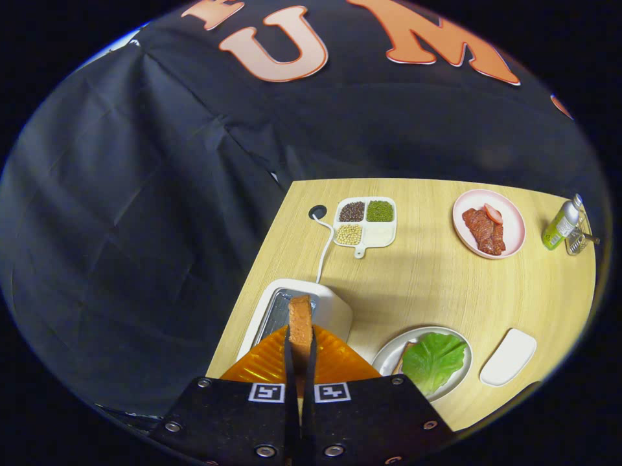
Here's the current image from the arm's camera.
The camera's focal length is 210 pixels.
Which is at less depth: the surface at (419, 165) or the surface at (347, 233)? Answer: The surface at (347, 233)
Please compute the straight-line distance between the surface at (347, 233) and the surface at (304, 171). Answer: 22 in
How do the surface at (166, 320) and the surface at (437, 192) compare, which is closer to the camera? Answer: The surface at (437, 192)
please estimate depth for the surface at (304, 171) Answer: 38 in
Based on this photo, what's the distance between the surface at (340, 196) and the surface at (419, 165)? Answer: 12 in
distance the surface at (437, 192) and the surface at (425, 280) Answer: 12 in
From the camera, how far is the surface at (425, 280)? Answer: 16 in
